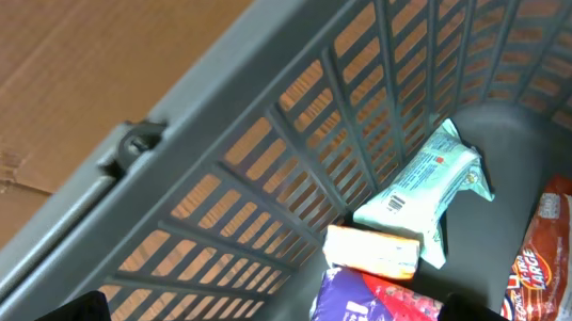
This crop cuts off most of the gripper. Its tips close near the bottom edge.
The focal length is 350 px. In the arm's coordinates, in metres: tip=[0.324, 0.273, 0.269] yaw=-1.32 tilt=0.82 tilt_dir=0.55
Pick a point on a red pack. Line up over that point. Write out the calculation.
Red pack: pixel (547, 279)
Spot straight below the gripper: (345, 308)
Error right in the picture ≈ 0.151 m
Error up in the picture ≈ 0.022 m
Picture right, in the arm's axes = (cos(yaw), sin(yaw)) = (cos(-1.32), sin(-1.32)) = (0.248, -0.969)
Picture up, in the arm's axes = (-sin(yaw), cos(yaw)) = (0.969, 0.248)
Move = error right * picture right + error up * picture up = 0.151 * (0.248, -0.969) + 0.022 * (0.969, 0.248) = (0.059, -0.141) m
New position = tip + move = (0.324, 0.273) + (0.059, -0.141) = (0.383, 0.132) m
Distance to move = sqrt(0.059^2 + (-0.141)^2) = 0.153 m
Lined up to begin with (within 0.02 m)? 0.153 >= 0.02, so no
